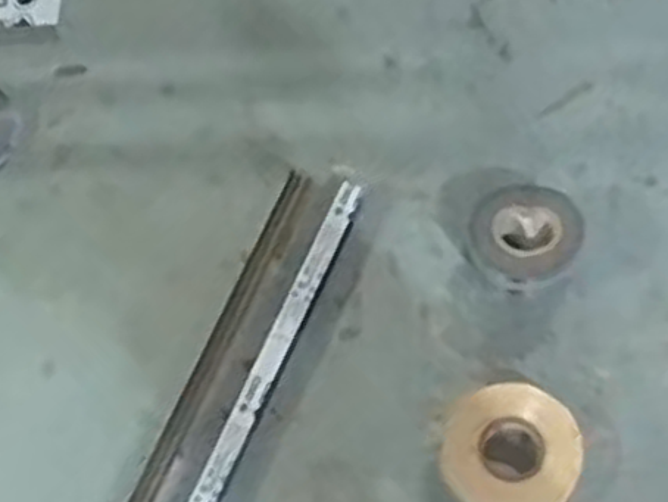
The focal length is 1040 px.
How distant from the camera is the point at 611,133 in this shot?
1554 mm

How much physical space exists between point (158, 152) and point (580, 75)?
0.661 metres

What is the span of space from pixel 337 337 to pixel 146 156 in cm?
44.7

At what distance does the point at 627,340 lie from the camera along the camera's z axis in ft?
4.784

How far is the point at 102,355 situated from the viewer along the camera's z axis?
155.9cm

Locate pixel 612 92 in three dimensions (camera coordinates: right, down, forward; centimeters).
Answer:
(41.1, -23.4, 159.0)

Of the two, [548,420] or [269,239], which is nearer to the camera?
[548,420]

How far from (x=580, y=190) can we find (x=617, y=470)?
1.319 feet

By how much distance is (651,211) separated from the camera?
150.9 centimetres

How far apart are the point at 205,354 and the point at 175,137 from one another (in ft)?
1.193

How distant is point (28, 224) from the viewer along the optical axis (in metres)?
1.642

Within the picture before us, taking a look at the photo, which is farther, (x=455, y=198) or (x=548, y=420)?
(x=455, y=198)

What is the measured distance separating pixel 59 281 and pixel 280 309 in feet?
1.207

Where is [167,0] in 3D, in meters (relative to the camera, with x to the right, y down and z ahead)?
(-0.277, -0.413, 1.727)

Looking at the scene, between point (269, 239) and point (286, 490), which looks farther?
point (269, 239)

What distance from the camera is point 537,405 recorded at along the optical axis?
1406 mm

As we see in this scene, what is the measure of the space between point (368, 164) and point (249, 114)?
21.6cm

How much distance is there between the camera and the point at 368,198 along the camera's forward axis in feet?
5.152

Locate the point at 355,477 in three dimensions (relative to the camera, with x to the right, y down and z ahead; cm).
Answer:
(2.9, 31.3, 142.9)

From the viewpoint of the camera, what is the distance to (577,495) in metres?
1.364

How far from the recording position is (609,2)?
1.653 m
